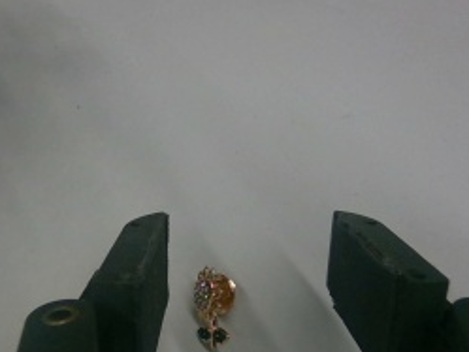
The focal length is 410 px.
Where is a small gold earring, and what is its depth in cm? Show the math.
Pixel: (213, 305)
Endpoints: (214, 270), (214, 347)
Span in pixels = 347 - 270 = 77 px
Actual span ≈ 2.1 cm
Distance from the camera = focal length * actual span / span in pixels = 410 * 2.1 / 77 = 11.2 cm
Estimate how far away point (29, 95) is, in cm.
17.8
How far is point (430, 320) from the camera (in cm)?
6.8
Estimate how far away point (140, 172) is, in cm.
14.8
